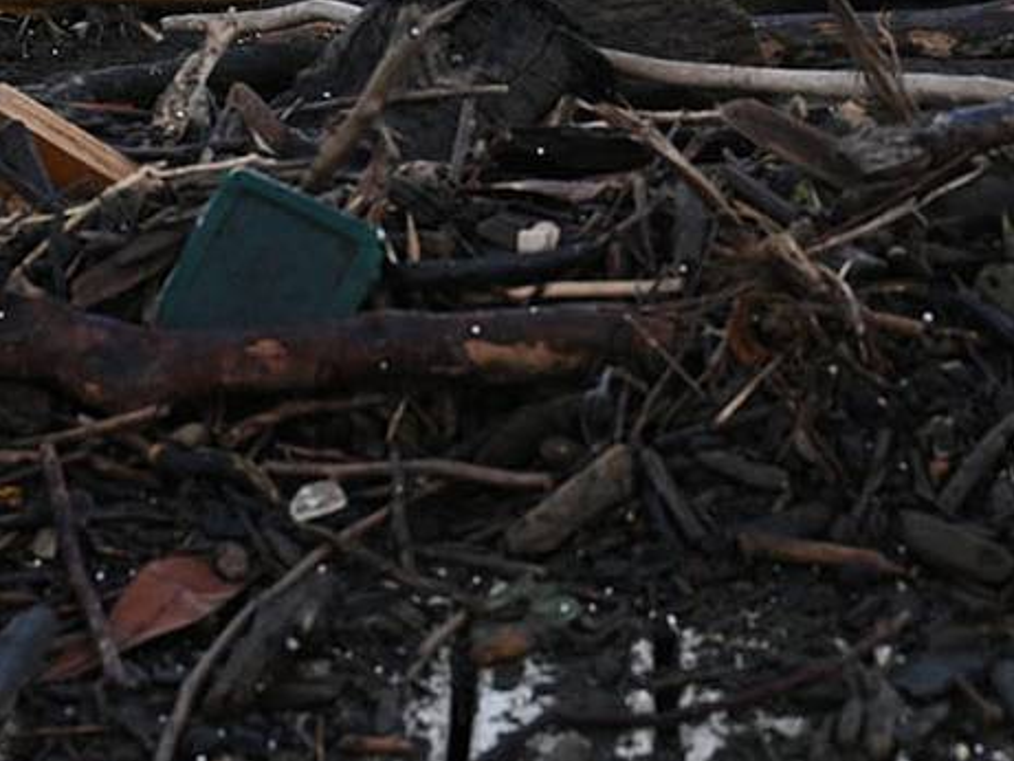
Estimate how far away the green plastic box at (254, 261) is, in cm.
272.1
